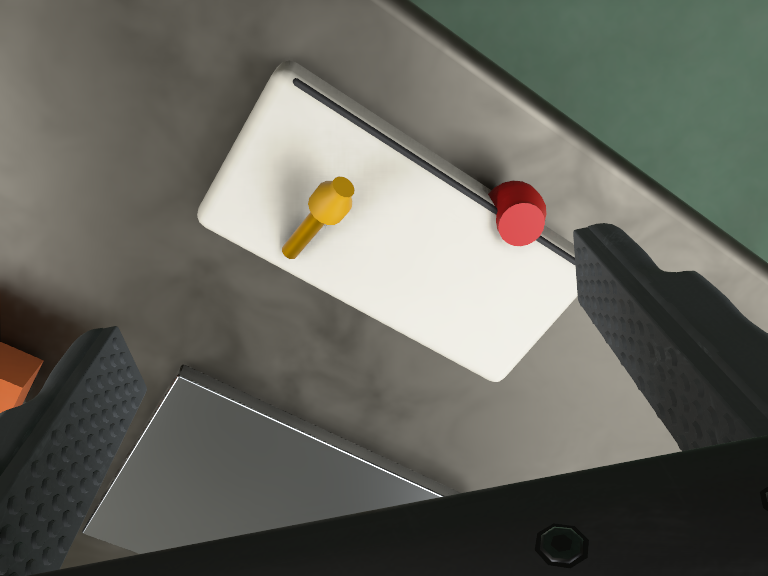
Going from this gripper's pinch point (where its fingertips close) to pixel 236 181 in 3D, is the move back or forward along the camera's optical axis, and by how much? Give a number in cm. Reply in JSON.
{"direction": "forward", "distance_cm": 18.0}

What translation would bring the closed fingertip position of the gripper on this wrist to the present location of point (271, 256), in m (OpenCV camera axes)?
(-0.056, -0.024, 0.202)

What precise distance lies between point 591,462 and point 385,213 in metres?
0.293

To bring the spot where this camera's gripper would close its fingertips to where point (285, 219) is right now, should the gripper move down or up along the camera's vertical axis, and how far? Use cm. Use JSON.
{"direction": "up", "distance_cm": 4.4}

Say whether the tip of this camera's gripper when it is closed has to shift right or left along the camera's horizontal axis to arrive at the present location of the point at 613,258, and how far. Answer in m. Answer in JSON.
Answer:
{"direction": "right", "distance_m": 0.056}

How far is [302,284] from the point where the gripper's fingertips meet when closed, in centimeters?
26.5

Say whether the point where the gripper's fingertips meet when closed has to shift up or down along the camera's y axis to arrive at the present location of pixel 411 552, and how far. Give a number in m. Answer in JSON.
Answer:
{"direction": "down", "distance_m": 0.019}

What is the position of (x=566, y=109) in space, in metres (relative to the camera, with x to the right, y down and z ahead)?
(0.358, -0.350, 1.214)

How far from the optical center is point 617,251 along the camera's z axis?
0.130 metres

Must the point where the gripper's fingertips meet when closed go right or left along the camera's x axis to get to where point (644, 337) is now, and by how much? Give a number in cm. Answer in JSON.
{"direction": "right", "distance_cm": 5.6}

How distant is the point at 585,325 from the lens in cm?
43.9

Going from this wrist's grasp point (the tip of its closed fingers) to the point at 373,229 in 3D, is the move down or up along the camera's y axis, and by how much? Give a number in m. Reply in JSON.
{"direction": "up", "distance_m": 0.039}

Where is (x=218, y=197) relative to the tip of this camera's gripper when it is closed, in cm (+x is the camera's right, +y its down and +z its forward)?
(-8.2, -5.5, 18.4)

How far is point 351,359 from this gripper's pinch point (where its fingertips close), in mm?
295

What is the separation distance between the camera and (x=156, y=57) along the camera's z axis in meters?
0.343

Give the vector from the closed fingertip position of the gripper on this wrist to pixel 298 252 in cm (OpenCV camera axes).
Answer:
(-3.9, -2.6, 19.3)

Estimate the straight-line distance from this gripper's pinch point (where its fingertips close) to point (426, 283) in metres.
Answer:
0.217

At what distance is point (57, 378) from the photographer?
132 millimetres

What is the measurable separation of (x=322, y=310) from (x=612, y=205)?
0.665 ft

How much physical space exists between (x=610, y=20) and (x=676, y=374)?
3.990ft
